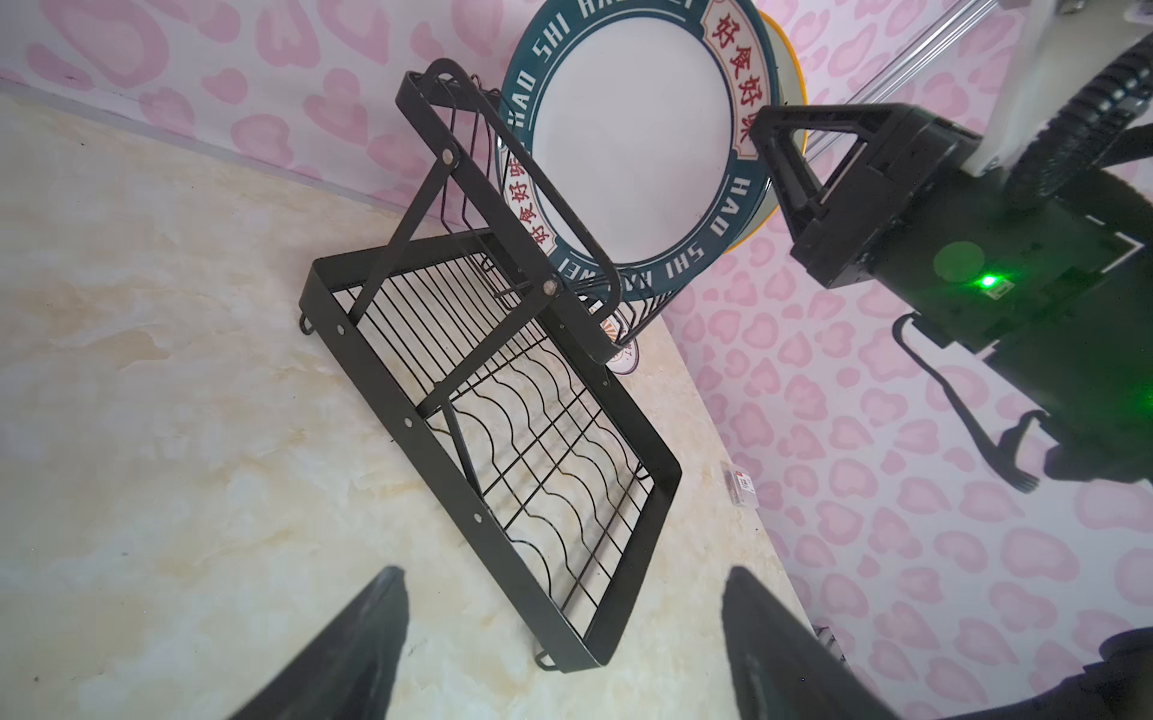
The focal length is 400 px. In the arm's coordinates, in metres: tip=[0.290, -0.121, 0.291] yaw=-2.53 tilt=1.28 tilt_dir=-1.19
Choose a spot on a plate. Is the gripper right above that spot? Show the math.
Plate: at (638, 83)
Going straight down, the gripper lands at: (284, 697)
Error right in the image ≈ 0.037 m
Error up in the image ≈ 0.302 m
Image right, in the arm's axes = (cos(yaw), sin(yaw)) = (cos(-2.53), sin(-2.53)) = (-0.819, -0.574)
Image up, in the arm's axes = (-sin(yaw), cos(yaw)) = (0.574, -0.819)
Move = error right × image right + error up × image up = 0.037 × (-0.819, -0.574) + 0.302 × (0.574, -0.819) = (0.143, -0.269) m
Target = tip + move = (0.290, -0.121) + (0.143, -0.269) = (0.433, -0.390) m
Length of the move = √(0.143² + (-0.269)²) = 0.305 m
Lined up (within 0.02 m)? 0.305 ≥ 0.02, so no
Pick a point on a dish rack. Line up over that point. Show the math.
Dish rack: at (482, 408)
Going straight down, the gripper lands at: (284, 697)
Error right in the image ≈ 0.098 m
Error up in the image ≈ 0.243 m
Image right, in the arm's axes = (cos(yaw), sin(yaw)) = (cos(-2.53), sin(-2.53)) = (-0.819, -0.574)
Image up, in the arm's axes = (-sin(yaw), cos(yaw)) = (0.574, -0.819)
Move = error right × image right + error up × image up = 0.098 × (-0.819, -0.574) + 0.243 × (0.574, -0.819) = (0.059, -0.255) m
Target = tip + move = (0.290, -0.121) + (0.059, -0.255) = (0.349, -0.376) m
Length of the move = √(0.059² + (-0.255)²) = 0.262 m
Lined up to begin with (within 0.02 m)? 0.262 ≥ 0.02, so no
